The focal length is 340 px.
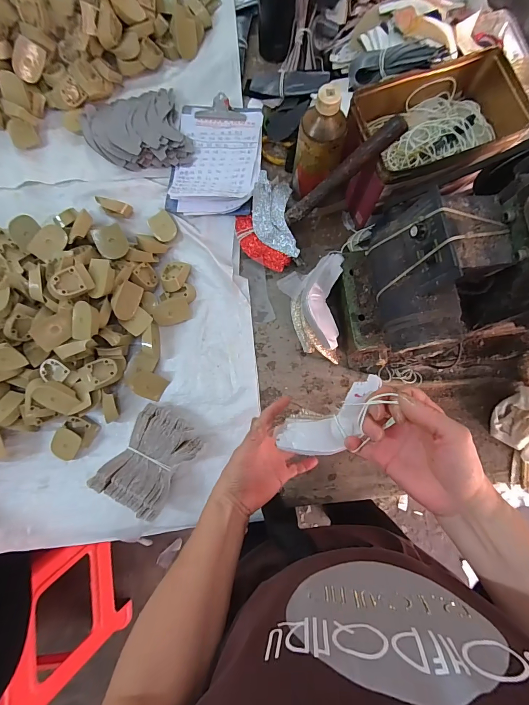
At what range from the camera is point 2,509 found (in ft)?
1.719

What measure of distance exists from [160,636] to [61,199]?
25.80 inches

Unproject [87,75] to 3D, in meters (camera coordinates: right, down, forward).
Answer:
(-0.312, -0.487, 0.597)

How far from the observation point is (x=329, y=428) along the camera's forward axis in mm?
372

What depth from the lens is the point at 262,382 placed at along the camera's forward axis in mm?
550

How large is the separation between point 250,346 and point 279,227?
200 millimetres

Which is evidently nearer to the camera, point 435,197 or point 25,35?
point 435,197

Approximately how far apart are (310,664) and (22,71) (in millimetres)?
879

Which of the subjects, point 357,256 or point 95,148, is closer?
point 357,256

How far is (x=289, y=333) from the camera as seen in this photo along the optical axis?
1.843ft

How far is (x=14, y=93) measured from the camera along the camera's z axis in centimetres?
59.4

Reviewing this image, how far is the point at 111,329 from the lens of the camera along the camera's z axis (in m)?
0.530

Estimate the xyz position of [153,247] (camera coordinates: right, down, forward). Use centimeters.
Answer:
(-18.3, -17.2, 55.8)

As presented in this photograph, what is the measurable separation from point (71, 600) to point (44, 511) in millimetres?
882

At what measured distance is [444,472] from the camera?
0.283 metres

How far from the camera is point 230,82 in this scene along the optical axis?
25.02 inches

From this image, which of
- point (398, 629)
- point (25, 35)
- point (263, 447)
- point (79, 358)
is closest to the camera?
point (398, 629)

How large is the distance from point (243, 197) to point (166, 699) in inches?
23.41

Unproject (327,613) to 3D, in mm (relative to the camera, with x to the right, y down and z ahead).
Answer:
(42, 175, 227)

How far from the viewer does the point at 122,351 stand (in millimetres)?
525

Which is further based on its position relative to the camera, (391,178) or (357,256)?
(357,256)

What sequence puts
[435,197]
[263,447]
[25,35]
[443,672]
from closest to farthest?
[443,672] → [435,197] → [263,447] → [25,35]

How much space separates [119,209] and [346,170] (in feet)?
1.230
